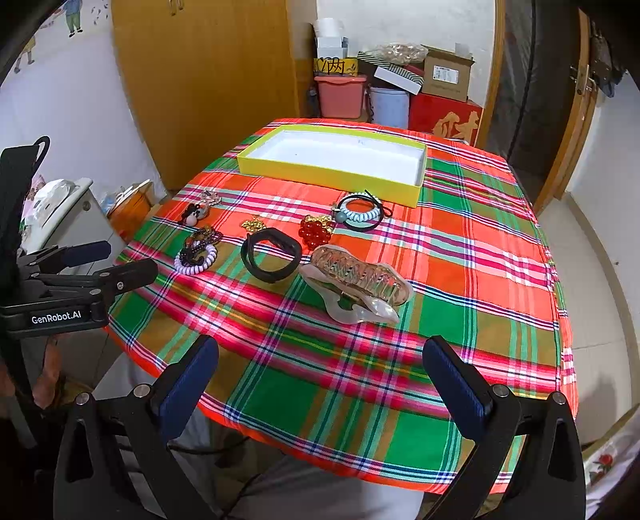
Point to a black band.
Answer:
(272,256)

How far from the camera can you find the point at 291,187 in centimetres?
33.5

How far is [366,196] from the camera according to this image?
294 mm

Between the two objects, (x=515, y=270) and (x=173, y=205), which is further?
(x=173, y=205)

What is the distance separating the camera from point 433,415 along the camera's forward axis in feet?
0.488

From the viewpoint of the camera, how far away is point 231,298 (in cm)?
22.8

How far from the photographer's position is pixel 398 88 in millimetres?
851

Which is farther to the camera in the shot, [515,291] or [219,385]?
[515,291]

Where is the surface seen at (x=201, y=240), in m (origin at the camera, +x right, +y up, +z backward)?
(-0.141, 0.033, -0.271)

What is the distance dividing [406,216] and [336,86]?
2.967 ft

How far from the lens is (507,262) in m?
0.233

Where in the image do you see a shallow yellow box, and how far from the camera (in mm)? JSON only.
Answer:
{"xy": [320, 173], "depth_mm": 313}

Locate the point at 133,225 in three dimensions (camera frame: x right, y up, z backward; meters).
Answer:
(-0.709, 0.166, -0.737)

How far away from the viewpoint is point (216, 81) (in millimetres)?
663

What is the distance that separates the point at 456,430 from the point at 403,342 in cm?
9.1

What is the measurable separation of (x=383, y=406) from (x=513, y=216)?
0.331 m

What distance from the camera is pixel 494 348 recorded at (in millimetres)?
176

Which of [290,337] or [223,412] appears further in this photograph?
[290,337]

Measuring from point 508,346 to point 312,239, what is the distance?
0.233m
